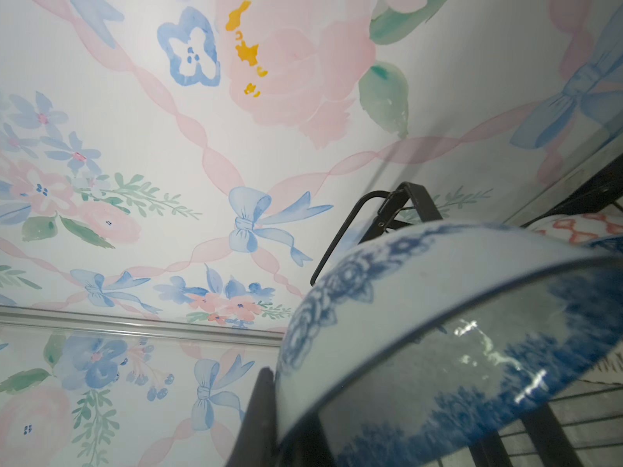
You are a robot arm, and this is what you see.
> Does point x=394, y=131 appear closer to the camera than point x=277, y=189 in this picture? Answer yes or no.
yes
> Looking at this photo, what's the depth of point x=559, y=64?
roughly 11.2 inches
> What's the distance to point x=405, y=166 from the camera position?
roughly 14.0 inches
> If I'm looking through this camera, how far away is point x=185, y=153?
roughly 12.3 inches
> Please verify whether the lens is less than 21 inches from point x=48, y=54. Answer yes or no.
yes
